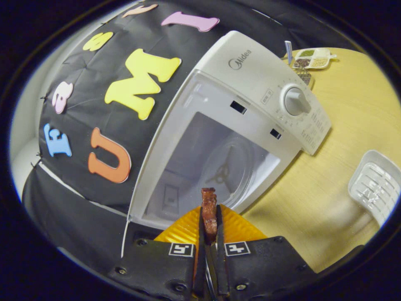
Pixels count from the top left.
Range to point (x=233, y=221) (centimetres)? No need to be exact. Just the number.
10
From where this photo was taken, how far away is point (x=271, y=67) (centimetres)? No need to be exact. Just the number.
10
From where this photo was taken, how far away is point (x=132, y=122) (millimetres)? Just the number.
570
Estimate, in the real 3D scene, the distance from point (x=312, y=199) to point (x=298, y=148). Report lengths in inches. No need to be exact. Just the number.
4
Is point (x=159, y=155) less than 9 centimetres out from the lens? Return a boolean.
false
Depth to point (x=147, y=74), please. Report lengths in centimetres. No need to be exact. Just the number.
49
